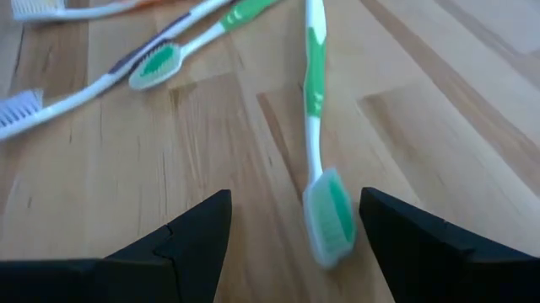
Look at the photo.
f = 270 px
Prompt: Which is nearer to bumping into the bottom border of the picture: the white toothbrush near column 32, row 116 or the green-and-white toothbrush near column 331, row 225?
Response: the green-and-white toothbrush

Prompt: To slide the green-and-white toothbrush near column 331, row 225 until it touches the white toothbrush near column 32, row 116, which way, right or left, must the green-and-white toothbrush near column 331, row 225 be pushed as seen in the image?
Response: left

Prompt: Suppose the image is cut down the middle and the two halves trade places. Would the white toothbrush near column 32, row 116 then sit in the right-hand half?
Response: yes

